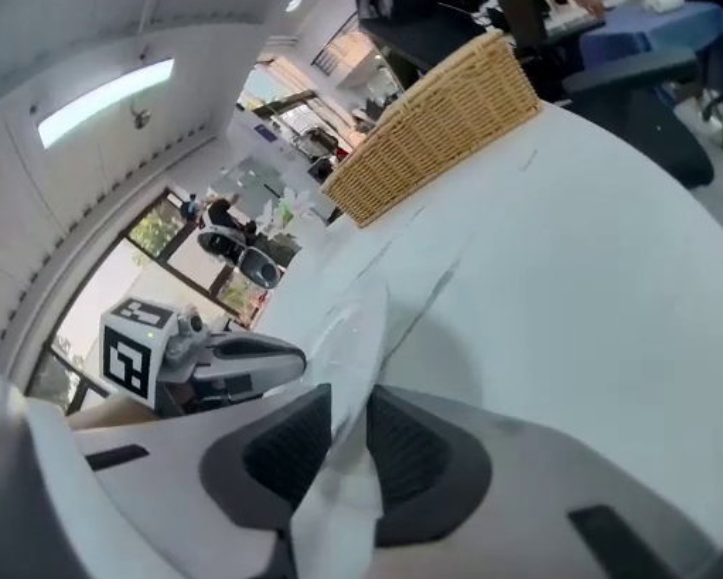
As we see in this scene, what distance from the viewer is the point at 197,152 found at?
241.3cm

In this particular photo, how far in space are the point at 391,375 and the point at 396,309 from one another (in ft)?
0.180

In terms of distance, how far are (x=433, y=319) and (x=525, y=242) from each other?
0.247 feet

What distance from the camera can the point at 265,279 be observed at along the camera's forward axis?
2082 mm

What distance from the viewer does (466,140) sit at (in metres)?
0.202

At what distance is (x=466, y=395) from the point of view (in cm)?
9.4

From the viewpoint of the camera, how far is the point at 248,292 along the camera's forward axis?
9.442 feet

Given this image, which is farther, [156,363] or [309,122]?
[309,122]

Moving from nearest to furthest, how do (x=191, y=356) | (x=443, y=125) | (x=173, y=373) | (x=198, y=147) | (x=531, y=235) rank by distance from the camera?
(x=531, y=235)
(x=173, y=373)
(x=191, y=356)
(x=443, y=125)
(x=198, y=147)

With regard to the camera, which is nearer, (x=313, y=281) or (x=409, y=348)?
(x=409, y=348)

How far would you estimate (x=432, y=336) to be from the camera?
0.426ft

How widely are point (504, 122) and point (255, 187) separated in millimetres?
3269

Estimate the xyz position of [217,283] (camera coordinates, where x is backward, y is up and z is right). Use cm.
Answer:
(-261.2, 7.0, -200.6)

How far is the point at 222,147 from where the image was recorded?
2680 millimetres

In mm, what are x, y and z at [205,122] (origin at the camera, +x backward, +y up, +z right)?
(-2377, 2685, -2474)

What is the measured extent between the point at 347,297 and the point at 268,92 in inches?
211.70

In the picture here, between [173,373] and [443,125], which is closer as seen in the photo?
[173,373]

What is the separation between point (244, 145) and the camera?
114.23 inches

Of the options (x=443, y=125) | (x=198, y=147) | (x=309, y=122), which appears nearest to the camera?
(x=443, y=125)

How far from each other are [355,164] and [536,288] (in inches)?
9.94

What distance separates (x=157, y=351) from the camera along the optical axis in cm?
13.5

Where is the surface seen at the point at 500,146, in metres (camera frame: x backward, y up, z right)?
(-0.179, 0.150, 0.149)

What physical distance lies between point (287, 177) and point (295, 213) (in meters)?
3.408
